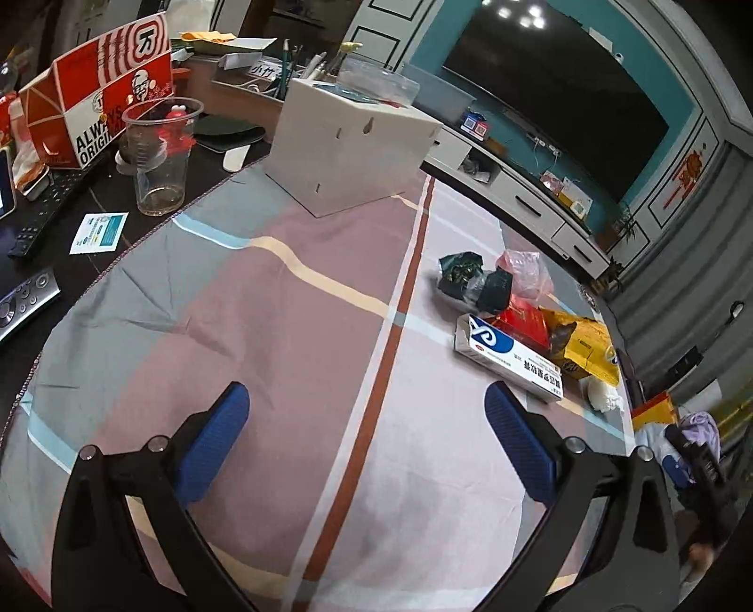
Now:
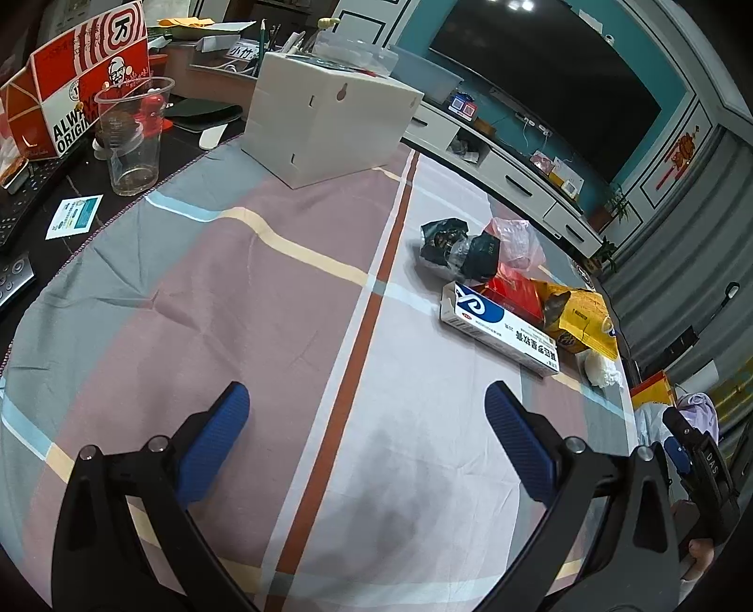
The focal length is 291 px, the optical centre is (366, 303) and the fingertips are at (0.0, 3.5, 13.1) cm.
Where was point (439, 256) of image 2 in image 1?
[456, 290]
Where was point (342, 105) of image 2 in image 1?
[368, 138]
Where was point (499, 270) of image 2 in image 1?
[510, 302]
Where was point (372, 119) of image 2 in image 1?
[395, 150]
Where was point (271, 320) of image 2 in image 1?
[299, 349]
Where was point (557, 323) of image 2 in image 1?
[563, 352]
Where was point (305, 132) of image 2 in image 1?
[331, 163]
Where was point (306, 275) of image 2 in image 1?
[330, 306]
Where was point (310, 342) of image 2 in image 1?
[336, 371]
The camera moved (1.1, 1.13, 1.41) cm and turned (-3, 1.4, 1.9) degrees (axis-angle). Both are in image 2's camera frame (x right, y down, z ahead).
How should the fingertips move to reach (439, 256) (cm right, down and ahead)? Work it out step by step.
In image 1: (456, 290)
Lens distortion: small
With the camera's turn undone = (456, 290) rotated by (3, -1.4, -1.9) degrees = (448, 272)
Shift in y = 272 - 256 = 16 px
Pixels from centre = 272 - 303 = -31 px
Depth = (focal length · move down - pixels from centre · move ahead) / shift = (291 · 1.13 - (-31) · 1.41) / 16 = (328.83 - (-43.71)) / 16 = 372.54 / 16 = 23.3 cm
Right of the camera ≈ 6.1 cm
Down from the camera ≈ -3.9 cm
Offset = (right, down, depth) - fingertips = (6.1, -3.9, 23.3) - (0.0, 3.5, 13.1) = (6.1, -7.4, 10.2) cm
Between the fingers? no
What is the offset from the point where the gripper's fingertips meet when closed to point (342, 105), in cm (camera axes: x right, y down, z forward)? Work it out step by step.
In image 1: (368, 138)
Lens distortion: too large to triangulate
Depth by eye ≈ 20.8 cm
Right of the camera ≈ -2.0 cm
Down from the camera ≈ -17.1 cm
Offset = (right, down, depth) - fingertips = (-2.0, -17.1, 20.8) - (0.0, 3.5, 13.1) = (-2.0, -20.6, 7.7) cm
Between the fingers? no
